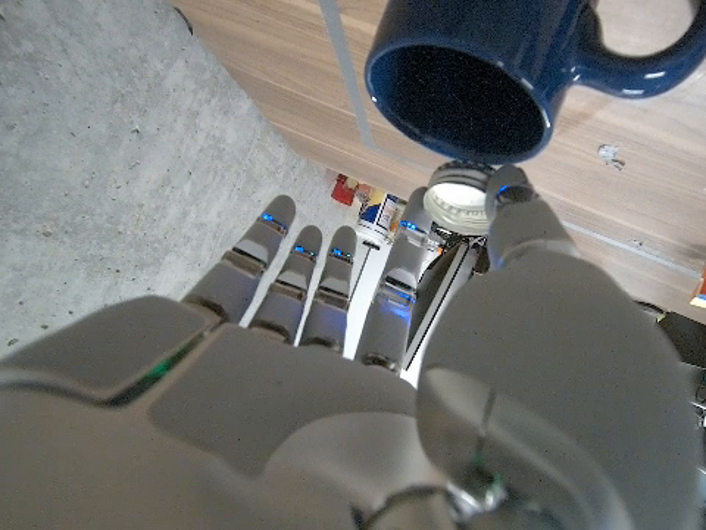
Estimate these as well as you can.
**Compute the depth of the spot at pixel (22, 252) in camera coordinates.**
36 cm.

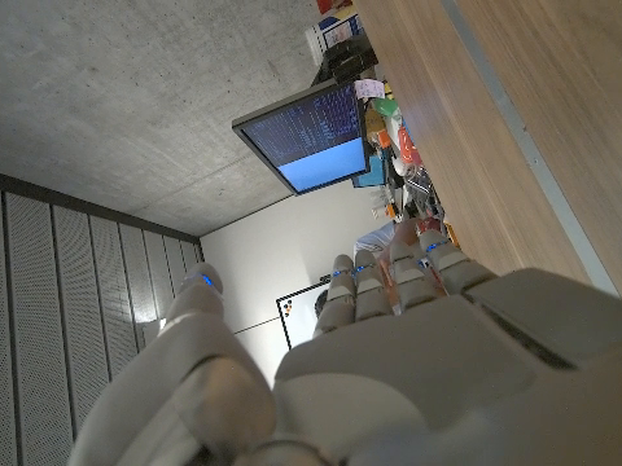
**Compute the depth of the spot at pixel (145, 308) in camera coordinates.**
176 cm.

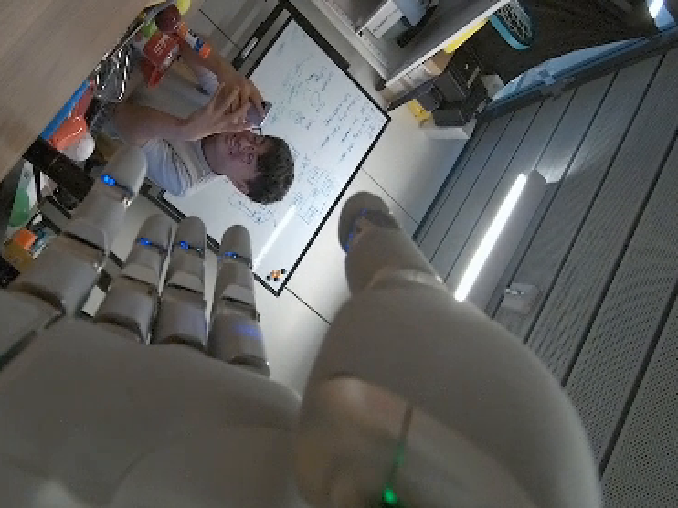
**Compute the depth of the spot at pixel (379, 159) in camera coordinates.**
271 cm.

